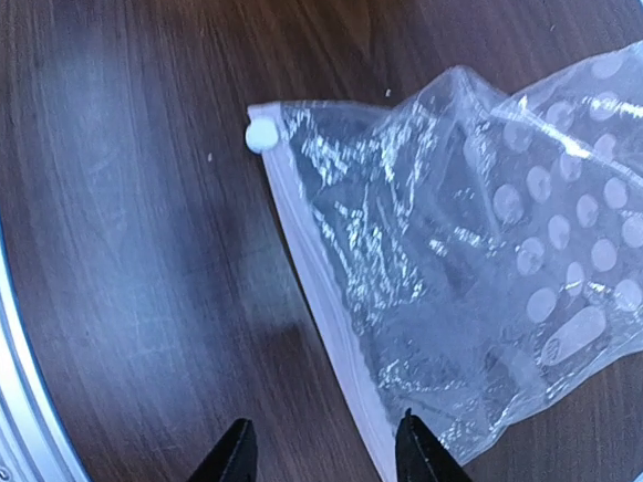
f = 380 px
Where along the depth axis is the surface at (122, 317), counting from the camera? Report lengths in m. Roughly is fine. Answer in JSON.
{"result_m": 0.20}
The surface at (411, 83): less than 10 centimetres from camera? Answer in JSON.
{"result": false}
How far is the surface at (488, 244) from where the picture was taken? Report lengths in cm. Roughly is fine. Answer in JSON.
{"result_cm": 23}
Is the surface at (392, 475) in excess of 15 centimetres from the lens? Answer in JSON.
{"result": true}
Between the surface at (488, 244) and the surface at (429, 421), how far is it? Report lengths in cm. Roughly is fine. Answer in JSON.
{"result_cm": 12}
